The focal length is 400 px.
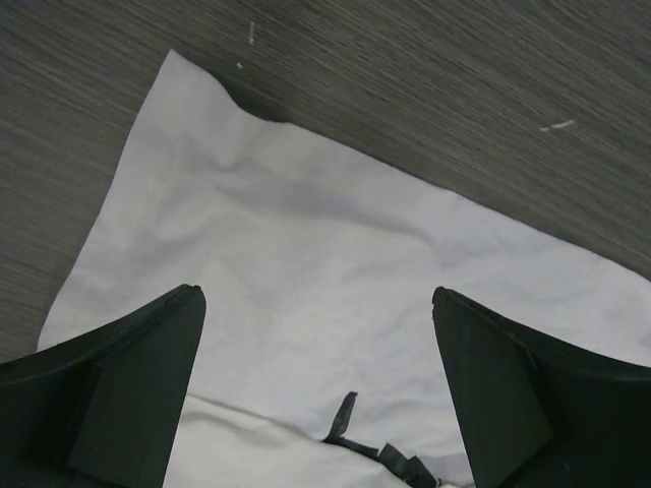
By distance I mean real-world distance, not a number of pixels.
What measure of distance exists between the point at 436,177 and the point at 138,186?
17.4 cm

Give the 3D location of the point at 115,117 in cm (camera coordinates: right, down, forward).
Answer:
(-11.4, -7.0, 21.4)

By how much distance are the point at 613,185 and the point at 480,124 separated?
0.100m

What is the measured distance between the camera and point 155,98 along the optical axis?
0.699 ft

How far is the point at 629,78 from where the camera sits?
0.234 meters

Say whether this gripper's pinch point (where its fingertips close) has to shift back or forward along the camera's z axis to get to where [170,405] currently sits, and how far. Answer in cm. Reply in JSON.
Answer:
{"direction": "back", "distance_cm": 3.3}

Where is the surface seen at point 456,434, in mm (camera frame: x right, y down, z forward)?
(96, 139, 292)

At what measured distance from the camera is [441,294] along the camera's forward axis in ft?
0.456

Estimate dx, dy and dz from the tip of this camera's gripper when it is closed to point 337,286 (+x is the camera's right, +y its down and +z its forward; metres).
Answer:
(0.010, 0.007, 0.104)

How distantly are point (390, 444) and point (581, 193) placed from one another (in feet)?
0.712

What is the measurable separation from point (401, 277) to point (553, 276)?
0.105 m

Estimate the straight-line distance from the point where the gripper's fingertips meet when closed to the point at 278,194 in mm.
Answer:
101

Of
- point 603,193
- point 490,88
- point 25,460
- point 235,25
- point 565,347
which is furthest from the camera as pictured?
point 603,193

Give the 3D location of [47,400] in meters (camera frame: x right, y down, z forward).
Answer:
(-0.046, 0.025, 0.065)

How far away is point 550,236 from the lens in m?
0.258

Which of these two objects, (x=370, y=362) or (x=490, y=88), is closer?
(x=490, y=88)

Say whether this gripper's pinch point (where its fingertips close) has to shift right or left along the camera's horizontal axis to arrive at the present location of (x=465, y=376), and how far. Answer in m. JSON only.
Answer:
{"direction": "right", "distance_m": 0.044}

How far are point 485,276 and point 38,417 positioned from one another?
0.818ft

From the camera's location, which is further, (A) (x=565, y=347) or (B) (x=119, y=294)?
(B) (x=119, y=294)

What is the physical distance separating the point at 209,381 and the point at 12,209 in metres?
0.154

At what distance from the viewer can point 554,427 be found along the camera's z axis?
72mm

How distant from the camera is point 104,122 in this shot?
0.702 ft

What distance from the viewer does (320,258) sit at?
9.74 inches

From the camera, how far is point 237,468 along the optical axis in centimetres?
28.8

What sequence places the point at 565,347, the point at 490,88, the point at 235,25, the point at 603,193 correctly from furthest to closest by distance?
the point at 603,193 → the point at 490,88 → the point at 235,25 → the point at 565,347

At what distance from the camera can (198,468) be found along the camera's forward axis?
284 mm

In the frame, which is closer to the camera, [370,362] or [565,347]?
[565,347]
